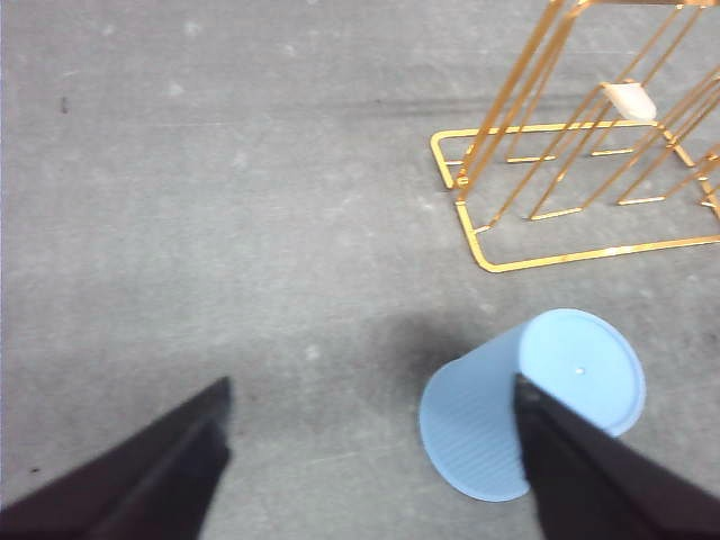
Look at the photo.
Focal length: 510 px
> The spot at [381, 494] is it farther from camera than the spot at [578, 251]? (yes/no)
no
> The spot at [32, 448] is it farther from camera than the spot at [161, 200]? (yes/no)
no
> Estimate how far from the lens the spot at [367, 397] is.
The spot at [367, 397] has a depth from the camera of 30.7 cm.
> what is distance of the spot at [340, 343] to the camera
The distance from the camera to the spot at [340, 343] is 32.1 cm.
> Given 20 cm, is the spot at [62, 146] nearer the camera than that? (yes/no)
no
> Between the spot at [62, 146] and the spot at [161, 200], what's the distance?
The real-world distance between the spot at [62, 146] and the spot at [161, 200] is approximately 8.0 cm.
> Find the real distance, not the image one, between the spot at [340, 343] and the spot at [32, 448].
The real-world distance between the spot at [340, 343] and the spot at [32, 448] is approximately 17.0 cm.
